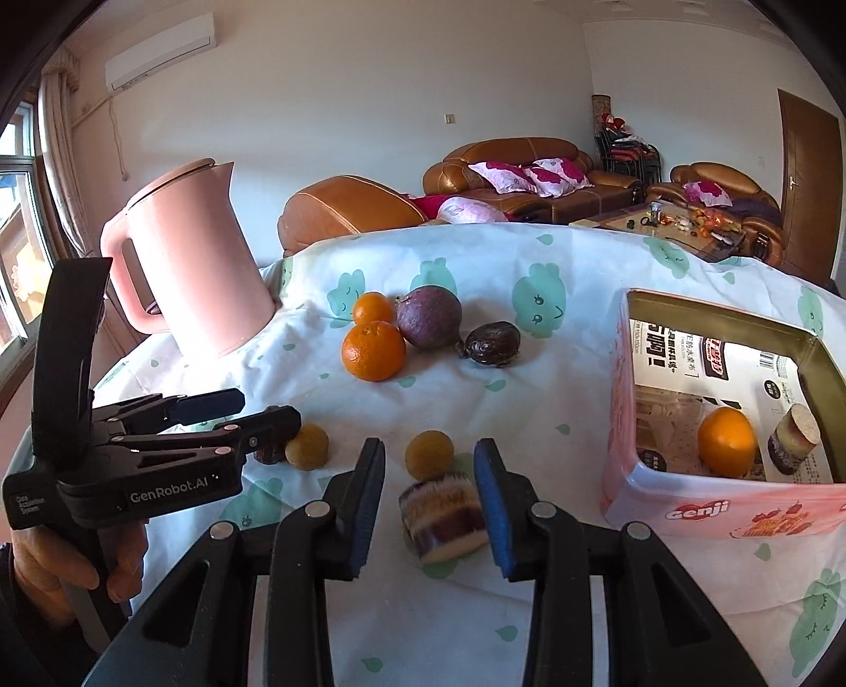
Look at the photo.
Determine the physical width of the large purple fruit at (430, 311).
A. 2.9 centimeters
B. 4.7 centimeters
B
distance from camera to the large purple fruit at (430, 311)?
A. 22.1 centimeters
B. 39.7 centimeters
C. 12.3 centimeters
A
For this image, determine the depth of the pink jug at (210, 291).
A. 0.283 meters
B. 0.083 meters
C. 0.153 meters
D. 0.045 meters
A
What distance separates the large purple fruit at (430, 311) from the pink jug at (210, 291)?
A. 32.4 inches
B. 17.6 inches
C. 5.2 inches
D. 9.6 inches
D
